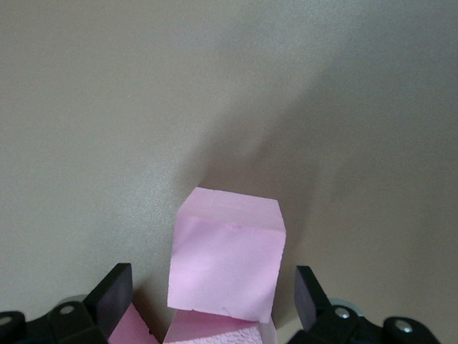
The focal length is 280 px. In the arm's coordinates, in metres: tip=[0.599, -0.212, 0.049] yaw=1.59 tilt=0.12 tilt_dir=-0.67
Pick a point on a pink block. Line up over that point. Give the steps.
Pink block: pixel (225, 261)
Where the gripper would land: (213, 280)
Offset right in the image ≈ 0.007 m
Offset up in the image ≈ 0.014 m
Image right, in the arm's axes = (cos(yaw), sin(yaw)) = (cos(1.59), sin(1.59)) = (-0.019, 1.000)
Image up, in the arm's axes = (-sin(yaw), cos(yaw)) = (-1.000, -0.019)
Move = offset right × image right + offset up × image up = 0.007 × (-0.019, 1.000) + 0.014 × (-1.000, -0.019) = (-0.014, 0.007) m
Goal = tip + move = (0.599, -0.212) + (-0.014, 0.007) = (0.585, -0.205) m
Length of the move = √((-0.014)² + 0.007²) = 0.016 m
Lined up to begin with (within 0.02 m)? 0.016 < 0.02, so yes
